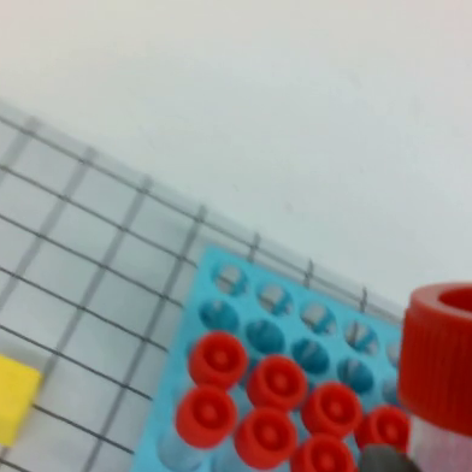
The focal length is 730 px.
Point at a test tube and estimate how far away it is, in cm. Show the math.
Position in the image: (206, 416)
Opposite edges: (175, 418), (220, 441)
Size in pixels = sqrt((220 - 175)**2 + (441 - 418)**2) = 51 px
Real size ~ 2.5 cm
Depth = focal length * real size / size in pixels = 730 * 2.5 / 51 = 35.8 cm
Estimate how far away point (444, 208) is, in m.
0.51
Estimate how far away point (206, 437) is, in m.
0.36
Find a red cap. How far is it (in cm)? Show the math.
Position in the image: (264, 436)
Opposite edges: (243, 460), (287, 417)
Size in pixels = sqrt((287 - 243)**2 + (460 - 417)**2) = 62 px
Real size ~ 3.1 cm
Depth = focal length * real size / size in pixels = 730 * 3.1 / 62 = 36.5 cm
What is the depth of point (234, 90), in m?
0.49
